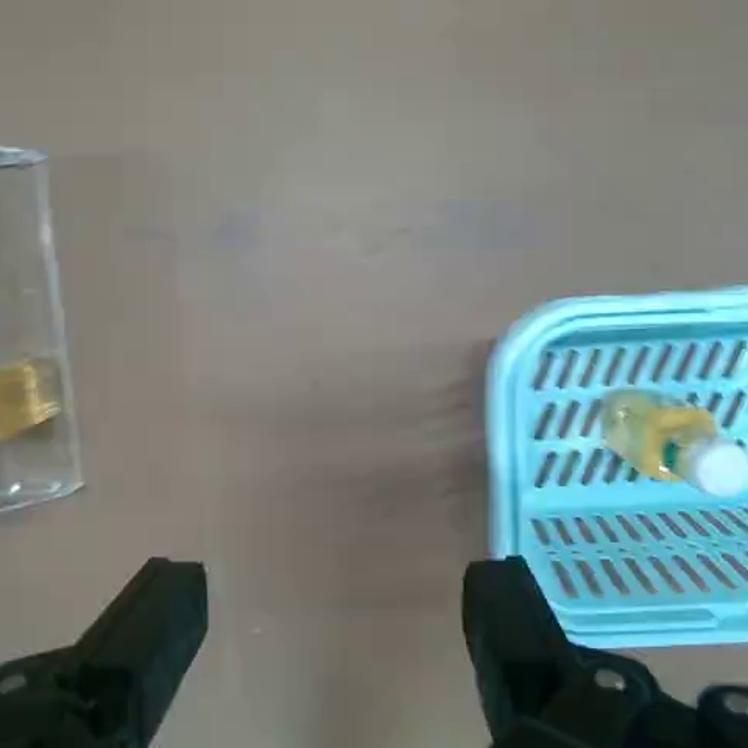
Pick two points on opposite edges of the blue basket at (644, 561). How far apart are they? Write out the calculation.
True size ≈ 23.3 cm
Opposite edges: (677, 293), (687, 642)
Size in pixels = √((687 - 677)² + (642 - 293)²) = 349 px
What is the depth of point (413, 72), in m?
0.523
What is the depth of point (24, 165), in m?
0.540
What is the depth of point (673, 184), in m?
0.533
